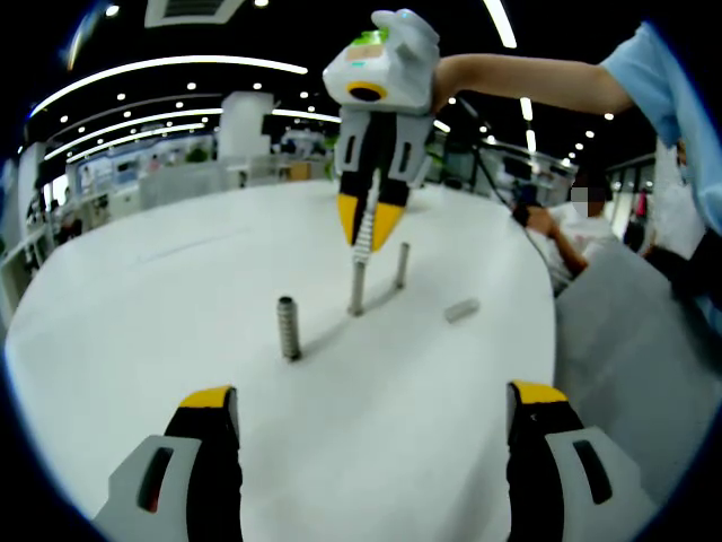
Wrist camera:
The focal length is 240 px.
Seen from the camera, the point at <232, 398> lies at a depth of 8.6 cm.
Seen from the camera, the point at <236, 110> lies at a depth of 332.5 cm.
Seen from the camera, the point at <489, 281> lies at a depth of 35.5 cm.
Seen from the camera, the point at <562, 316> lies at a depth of 27.3 cm.
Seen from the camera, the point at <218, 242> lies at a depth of 38.7 cm.
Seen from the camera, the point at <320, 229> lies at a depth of 48.4 cm.
